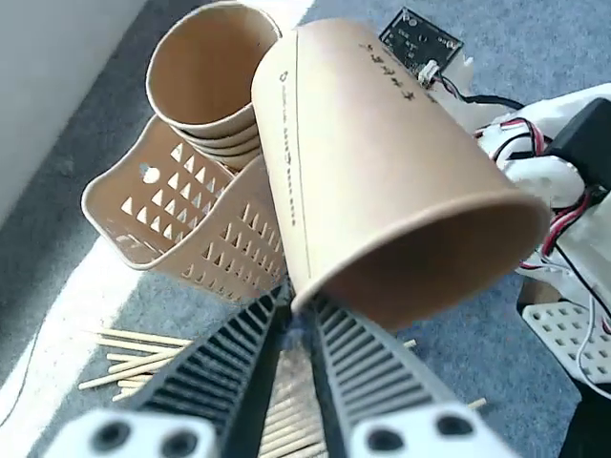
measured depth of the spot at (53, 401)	39.0 centimeters.
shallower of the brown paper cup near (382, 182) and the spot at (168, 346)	The brown paper cup near (382, 182).
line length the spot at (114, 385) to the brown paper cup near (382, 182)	36.3 centimeters.
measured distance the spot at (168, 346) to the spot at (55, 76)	34.0 centimeters.
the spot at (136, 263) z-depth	22.9 centimeters.
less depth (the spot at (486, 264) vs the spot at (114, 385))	The spot at (486, 264).
